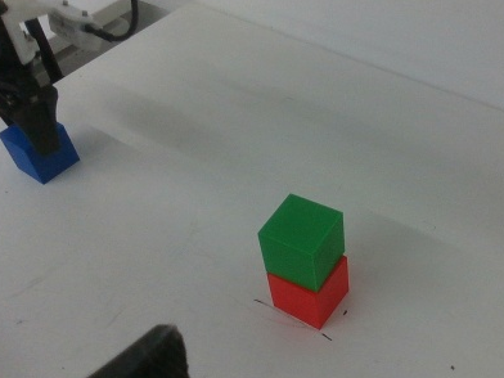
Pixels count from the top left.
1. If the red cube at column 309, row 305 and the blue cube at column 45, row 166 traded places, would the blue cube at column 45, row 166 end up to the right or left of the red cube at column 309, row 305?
right
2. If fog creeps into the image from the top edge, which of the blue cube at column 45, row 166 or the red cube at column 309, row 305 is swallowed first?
the blue cube
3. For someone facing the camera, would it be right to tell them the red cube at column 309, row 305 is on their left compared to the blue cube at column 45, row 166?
yes
